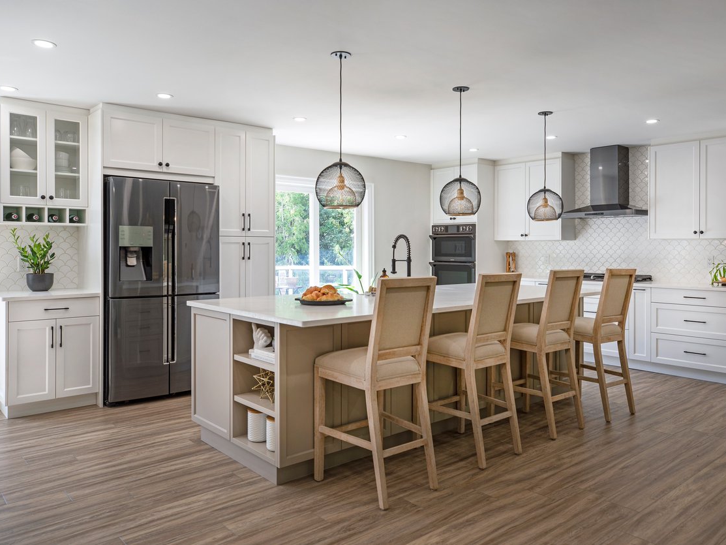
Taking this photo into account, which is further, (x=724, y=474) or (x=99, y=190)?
(x=99, y=190)

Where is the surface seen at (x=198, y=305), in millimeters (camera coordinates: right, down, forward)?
(-1009, 200, 3474)

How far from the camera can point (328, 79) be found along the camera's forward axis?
3.86m

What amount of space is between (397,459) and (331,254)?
384 centimetres

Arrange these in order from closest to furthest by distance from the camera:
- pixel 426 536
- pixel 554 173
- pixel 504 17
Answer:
pixel 426 536 < pixel 504 17 < pixel 554 173

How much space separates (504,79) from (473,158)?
3.19 meters

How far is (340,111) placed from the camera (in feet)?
13.7

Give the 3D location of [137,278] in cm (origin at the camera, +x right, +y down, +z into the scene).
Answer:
(-179, 5, 448)

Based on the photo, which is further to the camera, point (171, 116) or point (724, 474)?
point (171, 116)

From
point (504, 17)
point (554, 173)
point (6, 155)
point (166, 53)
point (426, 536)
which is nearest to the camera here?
point (426, 536)

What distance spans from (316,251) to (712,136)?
4236 millimetres

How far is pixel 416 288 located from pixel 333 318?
43 centimetres

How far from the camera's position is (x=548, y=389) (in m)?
3.61

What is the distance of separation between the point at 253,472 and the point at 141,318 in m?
2.00

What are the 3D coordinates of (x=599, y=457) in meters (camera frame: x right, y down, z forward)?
(1.36, 1.06, 3.25)

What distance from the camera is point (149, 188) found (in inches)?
178

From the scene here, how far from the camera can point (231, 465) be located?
10.4 ft

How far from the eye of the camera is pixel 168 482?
2.92 metres

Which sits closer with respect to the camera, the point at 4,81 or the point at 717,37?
the point at 717,37

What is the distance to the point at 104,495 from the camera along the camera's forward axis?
2.77m

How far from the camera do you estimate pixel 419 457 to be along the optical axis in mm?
3257

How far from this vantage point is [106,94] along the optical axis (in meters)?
4.15

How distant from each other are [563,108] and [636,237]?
2.37 metres
